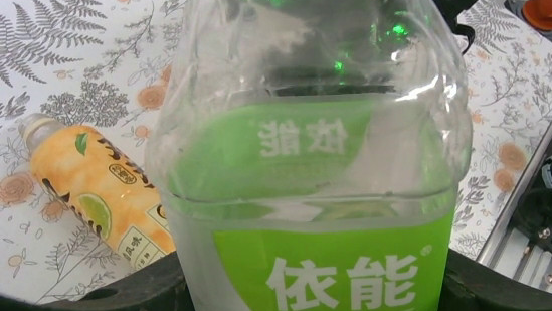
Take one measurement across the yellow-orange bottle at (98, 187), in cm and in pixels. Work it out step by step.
Physical span ≈ 5.8 cm
Edge pixels: (75, 213), (127, 157)
Span in pixels = √((127 − 75)² + (213 − 157)²) = 76 px
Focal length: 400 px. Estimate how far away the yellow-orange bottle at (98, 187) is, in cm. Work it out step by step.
Depth = focal length × physical span / span in pixels = 400 × 5.8 / 76 = 30.5 cm
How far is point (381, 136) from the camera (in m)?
0.064
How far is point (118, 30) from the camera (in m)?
0.437
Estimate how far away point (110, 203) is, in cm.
29.7
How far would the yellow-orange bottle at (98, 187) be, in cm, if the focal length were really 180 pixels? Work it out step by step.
Depth = focal length × physical span / span in pixels = 180 × 5.8 / 76 = 13.7 cm
